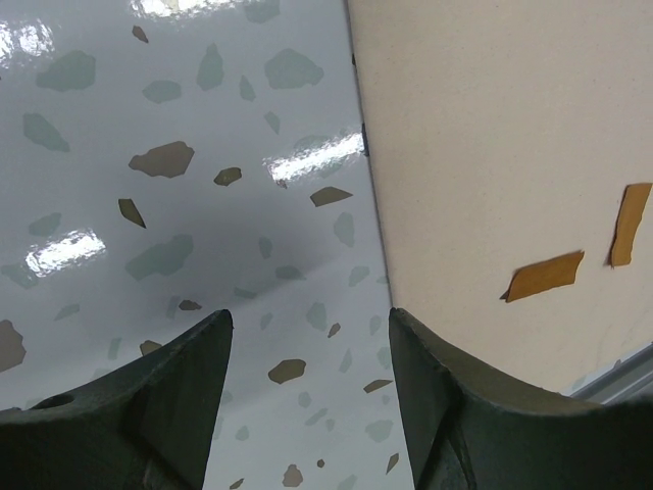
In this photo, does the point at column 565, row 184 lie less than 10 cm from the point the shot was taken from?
no
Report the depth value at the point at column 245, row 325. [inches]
6.9 in
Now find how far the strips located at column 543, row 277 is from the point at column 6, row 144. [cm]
26.1 cm
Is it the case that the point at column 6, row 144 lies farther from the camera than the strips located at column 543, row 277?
no
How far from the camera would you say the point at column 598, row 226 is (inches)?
9.5 in
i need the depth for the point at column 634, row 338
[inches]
12.6 in
